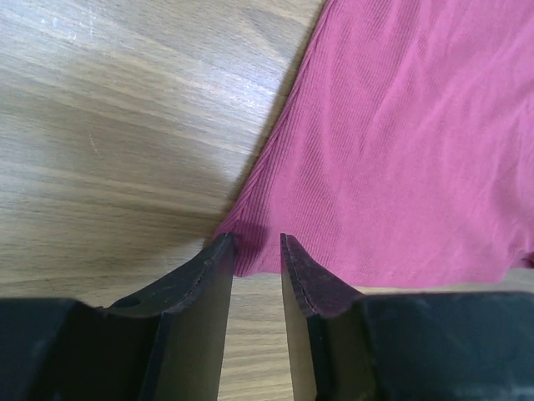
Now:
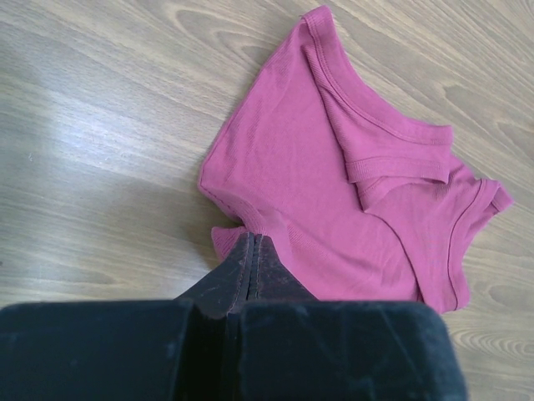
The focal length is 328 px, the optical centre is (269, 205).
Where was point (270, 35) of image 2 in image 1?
out of view
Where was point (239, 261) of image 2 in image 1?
on the gripper
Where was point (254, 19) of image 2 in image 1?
out of view
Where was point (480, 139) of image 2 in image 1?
out of view
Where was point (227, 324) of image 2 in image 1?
on the gripper
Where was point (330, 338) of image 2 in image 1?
on the gripper
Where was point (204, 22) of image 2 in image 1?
out of view
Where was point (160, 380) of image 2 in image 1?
on the gripper
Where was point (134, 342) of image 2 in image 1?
on the gripper
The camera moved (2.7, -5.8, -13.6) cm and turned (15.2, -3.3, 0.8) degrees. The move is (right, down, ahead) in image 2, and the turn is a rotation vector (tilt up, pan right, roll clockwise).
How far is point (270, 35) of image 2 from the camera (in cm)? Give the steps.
Same point in image 1: out of view, so can't triangulate
Depth by eye ≈ 28.5 cm
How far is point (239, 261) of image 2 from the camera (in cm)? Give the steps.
Same point in image 1: it moves with the camera, so can't triangulate
Depth by eye ≈ 10.6 cm
